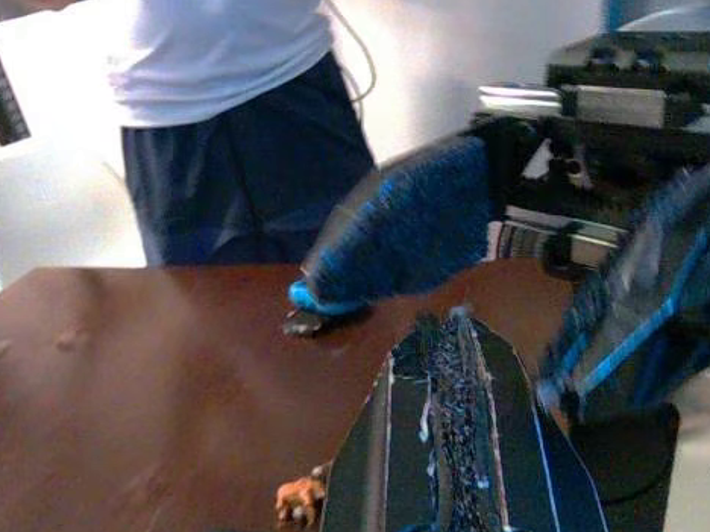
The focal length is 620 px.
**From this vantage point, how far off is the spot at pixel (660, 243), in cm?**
9.6 centimeters

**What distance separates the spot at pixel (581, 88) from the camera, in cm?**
13.8 centimeters

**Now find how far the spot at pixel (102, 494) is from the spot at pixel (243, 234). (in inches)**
18.2 inches

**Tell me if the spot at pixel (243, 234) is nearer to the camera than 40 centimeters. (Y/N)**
N

